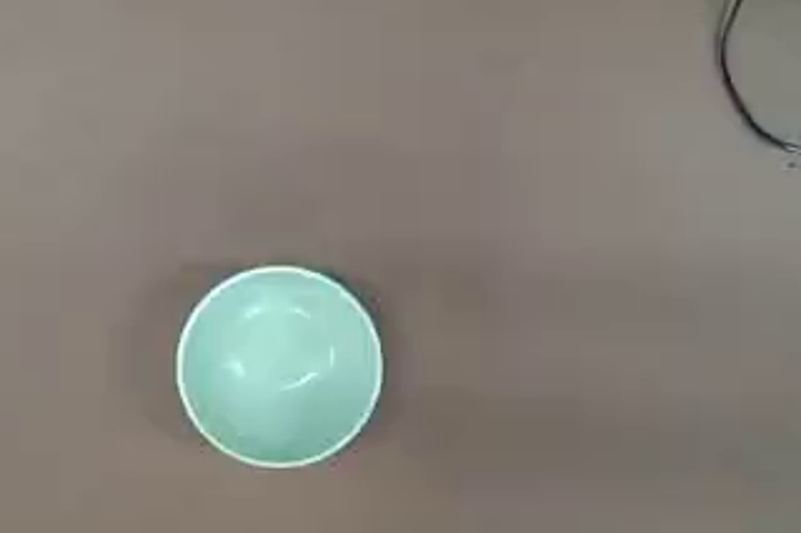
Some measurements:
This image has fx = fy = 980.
(1) Would the small pale green bowl at pixel <279, 351> make it through a 8.4 cm-wide passage? (yes/no)
Solution: no
(2) Please tell me the depth of the small pale green bowl at pixel <279, 351> as seen from the camera. I need it in cm.
Solution: 60.6 cm
